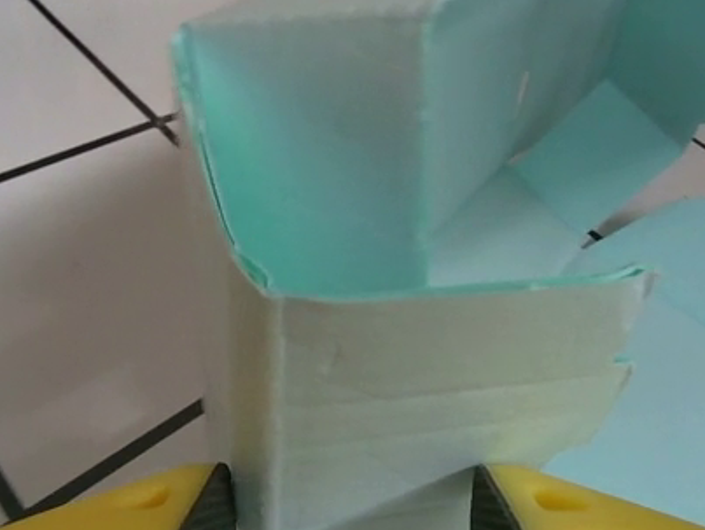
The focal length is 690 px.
Q1. Does the surface at x=466, y=312 sit beyond the 9 cm mark from the camera? (Y/N)
A1. N.

Q2. Does the surface at x=179, y=441 sit beyond the 20 cm mark from the camera? (Y/N)
A2. N.

Q3. Does the surface at x=335, y=216 sit beyond the 5 cm mark from the camera? (Y/N)
A3. Y.

Q4. Does the surface at x=298, y=452 sit beyond the 4.1 cm mark from the camera? (Y/N)
A4. Y.

Q5. Does the surface at x=84, y=258 sit beyond the 8.8 cm mark from the camera? (Y/N)
A5. Y.

